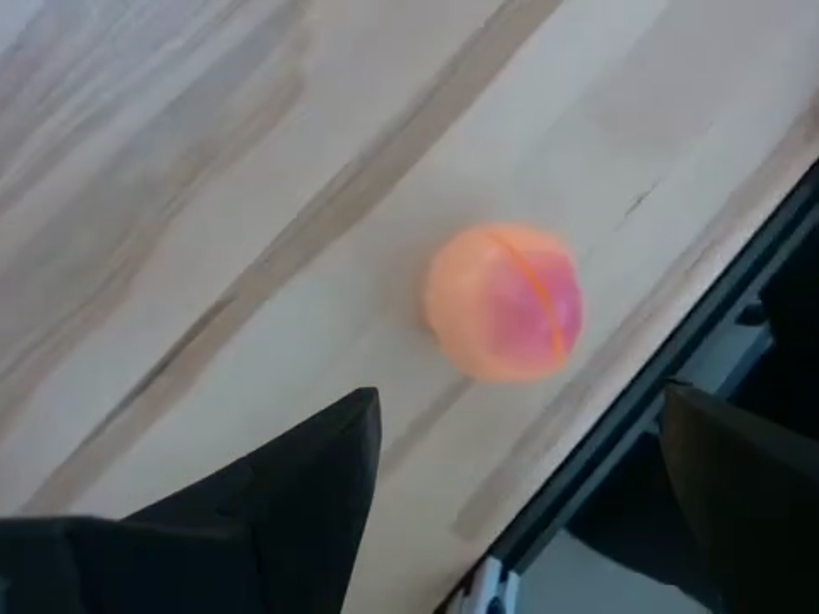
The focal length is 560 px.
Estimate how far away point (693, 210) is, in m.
0.23
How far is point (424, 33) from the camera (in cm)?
18.1
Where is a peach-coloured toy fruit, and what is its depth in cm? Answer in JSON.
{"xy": [500, 292], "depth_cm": 17.2}
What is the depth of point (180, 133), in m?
0.17
